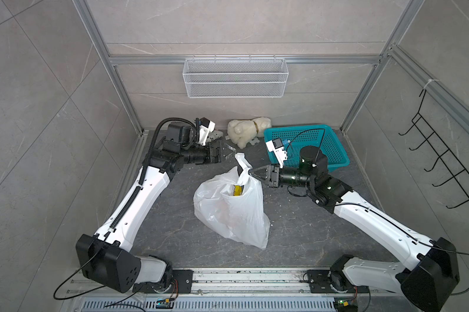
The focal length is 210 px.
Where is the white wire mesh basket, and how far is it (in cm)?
(244, 81), 95.7 cm
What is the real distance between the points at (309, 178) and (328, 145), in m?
0.59
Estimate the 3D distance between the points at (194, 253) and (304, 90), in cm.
89.0
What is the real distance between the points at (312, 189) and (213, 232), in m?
0.47
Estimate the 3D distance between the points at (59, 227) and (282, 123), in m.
1.08
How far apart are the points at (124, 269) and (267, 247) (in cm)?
56.2
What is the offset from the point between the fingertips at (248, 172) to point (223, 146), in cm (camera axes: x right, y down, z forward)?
-7.8, -8.2, -3.1
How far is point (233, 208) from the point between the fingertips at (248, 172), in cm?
13.3
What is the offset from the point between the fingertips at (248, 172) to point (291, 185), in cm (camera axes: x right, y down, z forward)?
12.4, 3.1, -5.4
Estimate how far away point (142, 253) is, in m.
0.82
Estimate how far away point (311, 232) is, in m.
0.87
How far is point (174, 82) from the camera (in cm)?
103.0
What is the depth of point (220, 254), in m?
0.81
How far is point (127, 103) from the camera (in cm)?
109.5
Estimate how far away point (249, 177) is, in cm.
68.6
